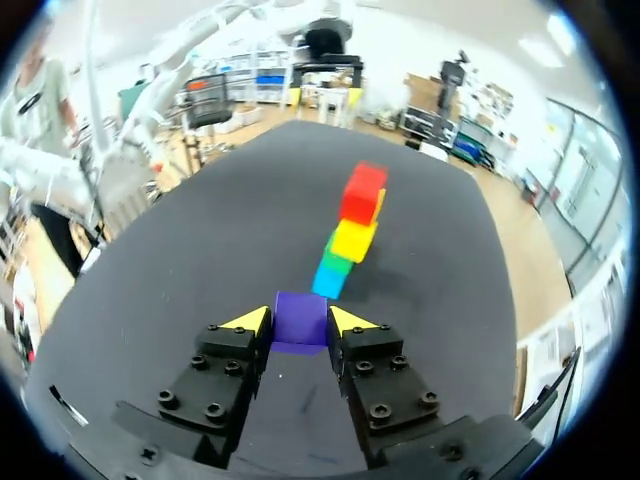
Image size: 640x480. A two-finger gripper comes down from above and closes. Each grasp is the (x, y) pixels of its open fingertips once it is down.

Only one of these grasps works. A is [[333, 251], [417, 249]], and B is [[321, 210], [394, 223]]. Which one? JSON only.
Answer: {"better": "B", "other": "misses"}

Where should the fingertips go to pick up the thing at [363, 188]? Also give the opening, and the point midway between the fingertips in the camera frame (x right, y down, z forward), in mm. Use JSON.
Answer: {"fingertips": [[331, 205], [387, 227]], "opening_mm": 59, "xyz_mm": [50, -16, 197]}

